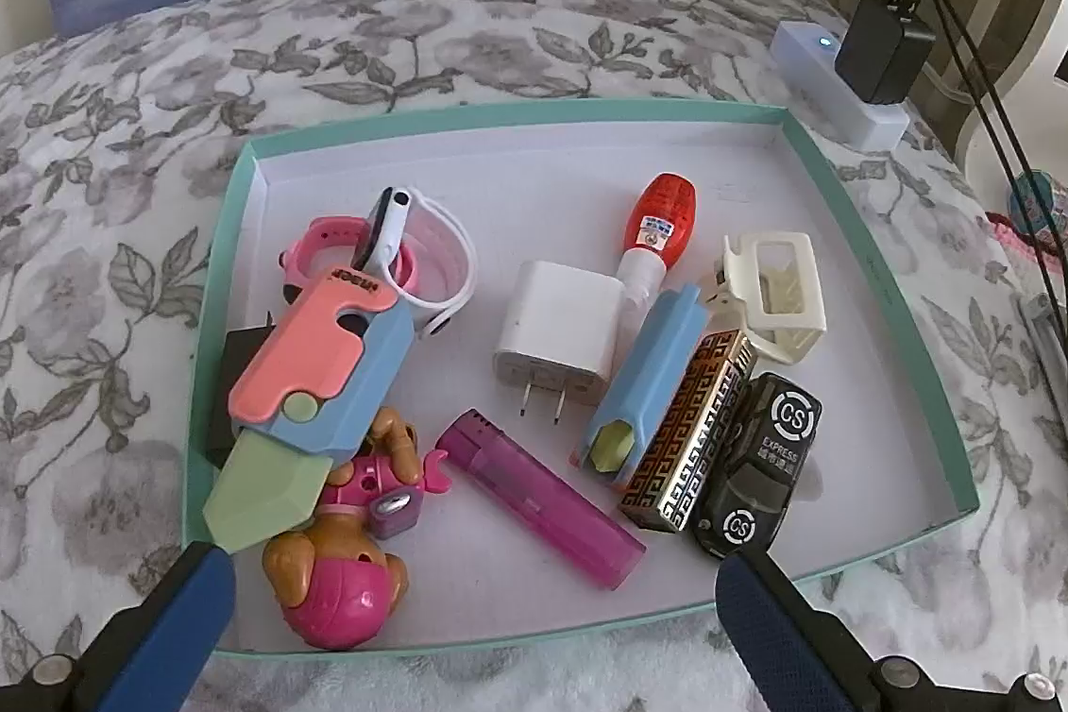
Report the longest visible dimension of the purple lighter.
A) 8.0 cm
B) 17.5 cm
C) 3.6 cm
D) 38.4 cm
A

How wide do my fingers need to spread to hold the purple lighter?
2.0 cm

